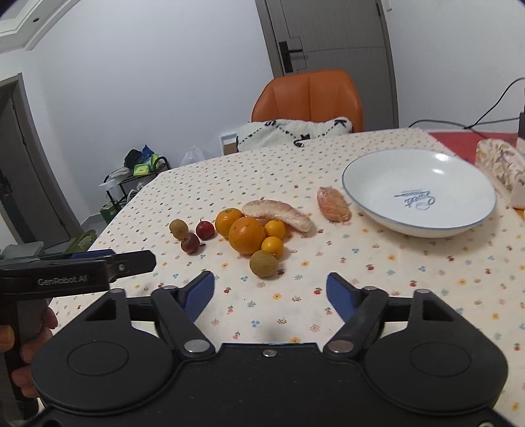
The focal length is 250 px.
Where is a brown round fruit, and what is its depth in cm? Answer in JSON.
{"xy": [263, 263], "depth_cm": 23.0}
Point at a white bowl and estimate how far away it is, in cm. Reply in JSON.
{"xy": [422, 193], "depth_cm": 28.1}
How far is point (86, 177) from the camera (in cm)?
199.3
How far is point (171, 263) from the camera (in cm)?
28.7
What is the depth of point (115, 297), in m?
0.076
